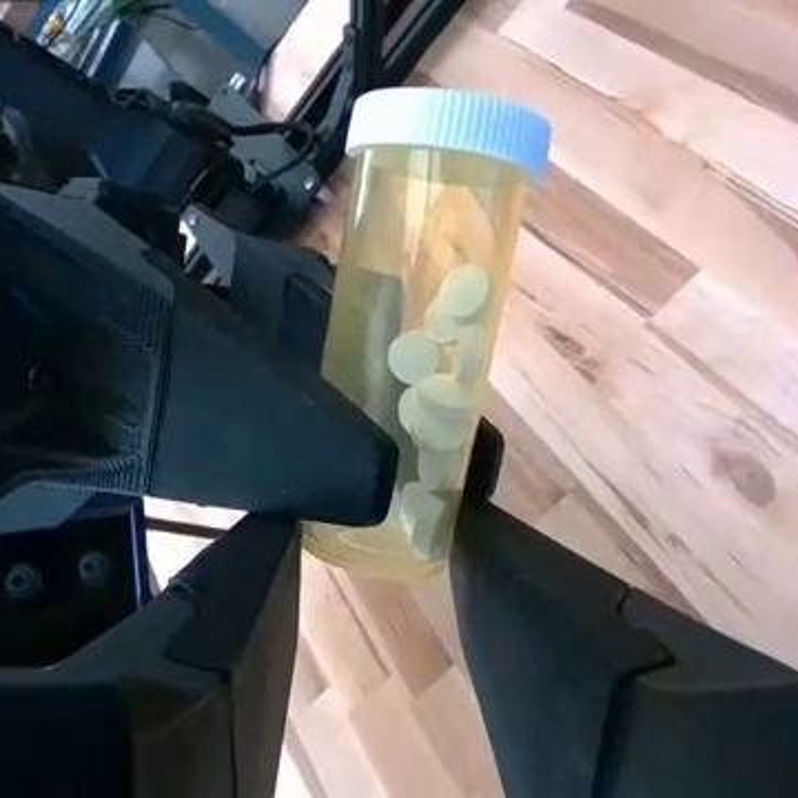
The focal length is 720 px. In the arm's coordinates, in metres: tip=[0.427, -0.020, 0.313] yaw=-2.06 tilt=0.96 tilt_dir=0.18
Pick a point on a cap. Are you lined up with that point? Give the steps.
Cap: pixel (451, 129)
Going straight down, the gripper lands at: (387, 530)
Gap right in the image ≈ 0.030 m
Gap up in the image ≈ 0.042 m
Image right, in the arm's axes = (cos(yaw), sin(yaw)) = (cos(-2.06), sin(-2.06)) = (-0.470, -0.883)
Image up, in the arm's axes = (-sin(yaw), cos(yaw)) = (0.883, -0.470)
Move = gap right × image right + gap up × image up = 0.030 × (-0.470, -0.883) + 0.042 × (0.883, -0.470) = (0.023, -0.046) m
Target = tip + move = (0.427, -0.020) + (0.023, -0.046) = (0.450, -0.066) m
Distance to move = √(0.023² + (-0.046)²) = 0.051 m
Lined up (within 0.02 m)? 0.051 ≥ 0.02, so no
